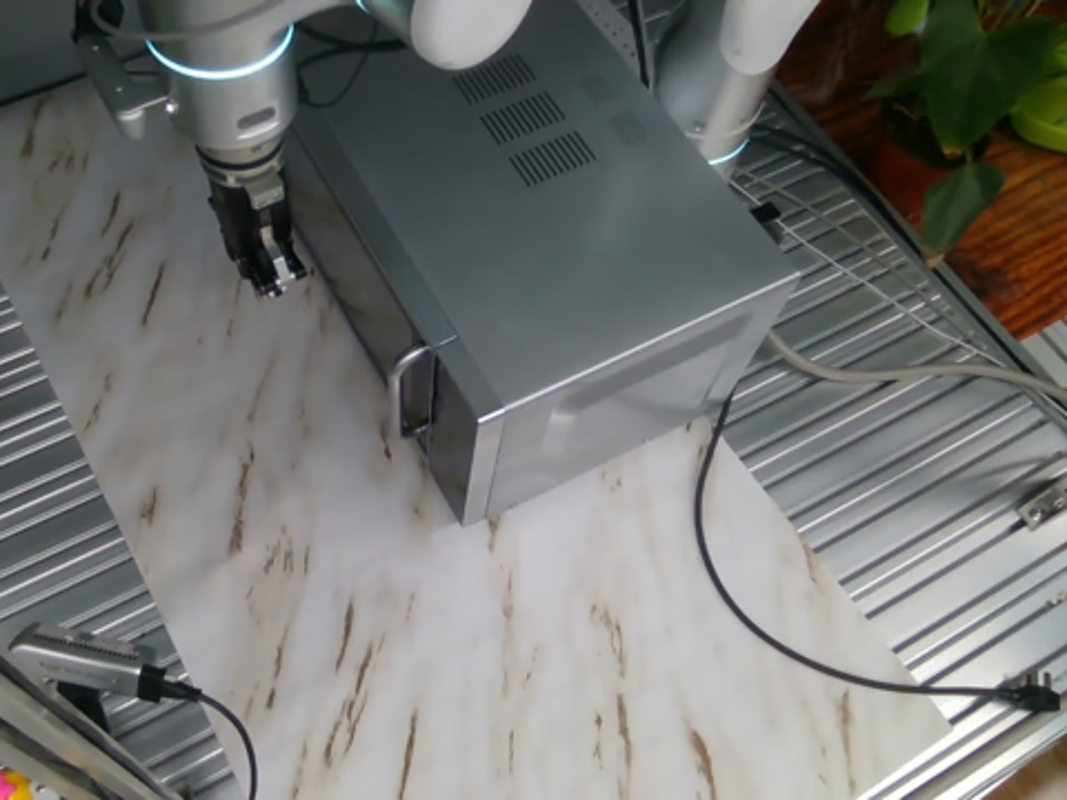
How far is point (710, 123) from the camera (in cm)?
102.6
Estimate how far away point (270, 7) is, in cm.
66.1
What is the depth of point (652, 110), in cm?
105.6
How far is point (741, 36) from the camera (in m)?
0.915
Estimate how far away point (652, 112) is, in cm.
105.8
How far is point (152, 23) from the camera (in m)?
0.660
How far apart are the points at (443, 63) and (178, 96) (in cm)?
19.0
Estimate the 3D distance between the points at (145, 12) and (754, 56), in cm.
56.8
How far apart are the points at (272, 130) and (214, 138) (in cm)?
4.2
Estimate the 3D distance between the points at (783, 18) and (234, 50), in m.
0.518
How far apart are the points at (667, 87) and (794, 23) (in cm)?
13.2
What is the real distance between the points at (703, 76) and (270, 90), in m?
0.467
